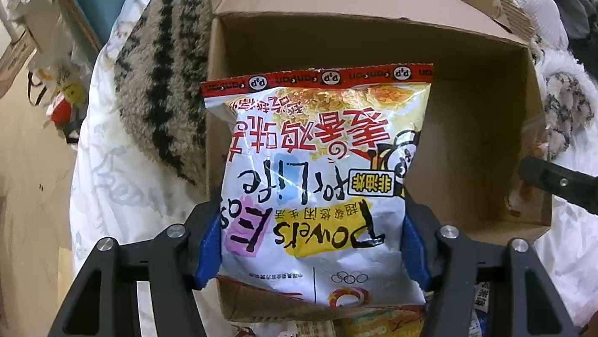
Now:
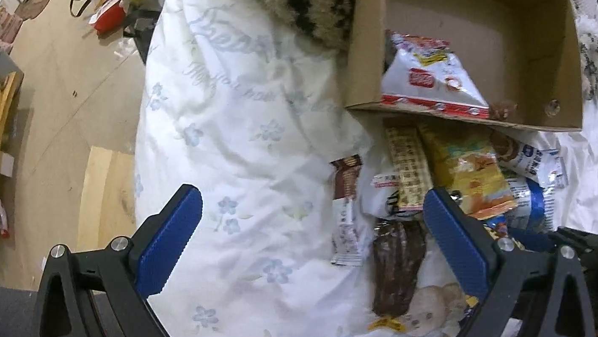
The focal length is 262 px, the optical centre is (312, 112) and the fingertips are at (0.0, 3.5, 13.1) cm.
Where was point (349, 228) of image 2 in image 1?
out of view
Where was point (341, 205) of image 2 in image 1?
out of view
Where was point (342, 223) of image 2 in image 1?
out of view
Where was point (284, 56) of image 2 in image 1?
[176, 211]
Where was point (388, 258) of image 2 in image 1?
out of view
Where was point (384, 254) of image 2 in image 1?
out of view
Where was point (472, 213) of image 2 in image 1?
out of view
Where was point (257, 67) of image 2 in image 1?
[155, 222]
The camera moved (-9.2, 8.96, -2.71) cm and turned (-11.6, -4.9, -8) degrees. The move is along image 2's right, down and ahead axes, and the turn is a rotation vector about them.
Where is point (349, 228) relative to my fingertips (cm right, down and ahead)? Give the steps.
Match in image 1: out of view, so can't triangulate
Depth ~ 18.4 cm
Right of the camera ~ 2.9 cm
Down from the camera ~ 8.8 cm
From the fingertips = (right, down, depth) - fingertips = (2.9, 8.8, 18.4) - (0.0, 3.5, 13.1) = (2.9, 5.3, 5.3) cm
Between the fingers? no
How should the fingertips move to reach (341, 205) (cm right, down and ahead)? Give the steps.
Match in image 1: out of view, so can't triangulate
Depth ~ 19.5 cm
Right of the camera ~ 2.3 cm
Down from the camera ~ 7.2 cm
From the fingertips = (right, down, depth) - fingertips = (2.3, 7.2, 19.5) - (0.0, 3.5, 13.1) = (2.3, 3.7, 6.4) cm
Between the fingers? no
